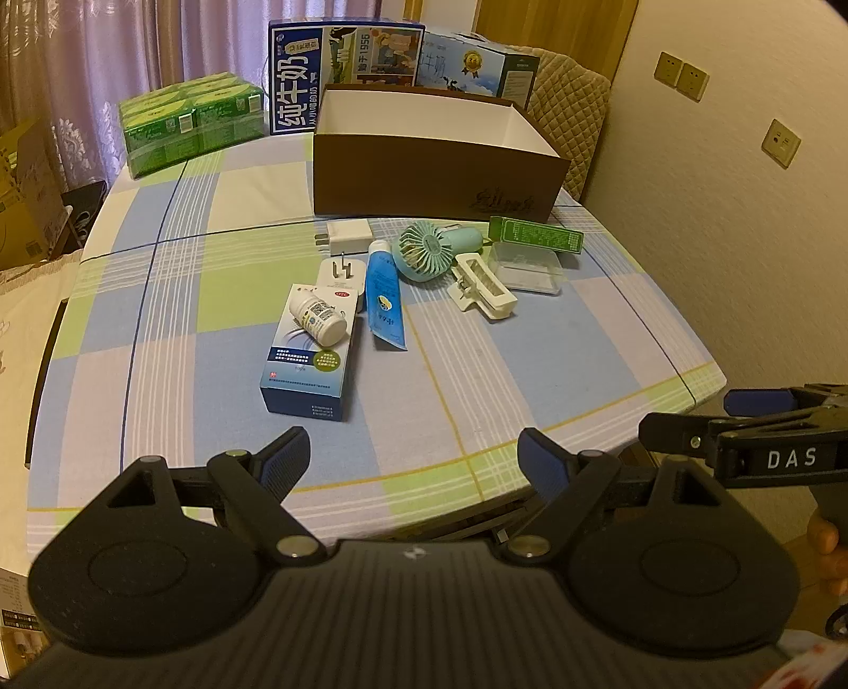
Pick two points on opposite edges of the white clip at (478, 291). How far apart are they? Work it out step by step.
Actual size ≈ 7.9 cm
Edge pixels: (455, 265), (501, 318)
Size in pixels = sqrt((501 - 455)^2 + (318 - 265)^2) = 70 px
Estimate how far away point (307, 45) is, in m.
0.528
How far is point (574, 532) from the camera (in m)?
0.063
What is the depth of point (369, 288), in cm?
38.9
